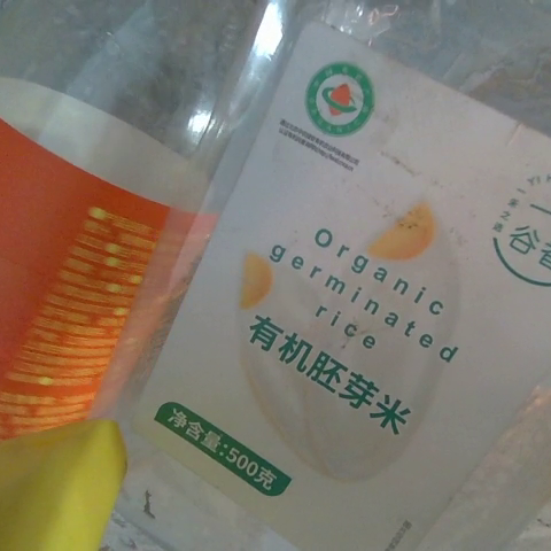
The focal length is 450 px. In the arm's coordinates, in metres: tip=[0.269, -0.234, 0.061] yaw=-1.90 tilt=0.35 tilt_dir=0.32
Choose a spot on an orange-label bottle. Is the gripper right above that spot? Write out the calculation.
Orange-label bottle: at (44, 264)
Where the gripper would land: (375, 366)
Gap right in the image: about -0.056 m
Gap up in the image: about 0.039 m
Image right, in the arm's axes = (cos(yaw), sin(yaw)) = (cos(-1.90), sin(-1.90)) = (-0.323, -0.946)
Image up, in the arm's axes = (-sin(yaw), cos(yaw)) = (0.946, -0.323)
Move = gap right * image right + gap up * image up = -0.056 * (-0.323, -0.946) + 0.039 * (0.946, -0.323) = (0.055, 0.040) m
New position = tip + move = (0.269, -0.234) + (0.055, 0.040) = (0.324, -0.194) m
Distance to move = sqrt(0.055^2 + 0.040^2) = 0.068 m
Lined up (within 0.02 m)? 0.068 >= 0.02, so no
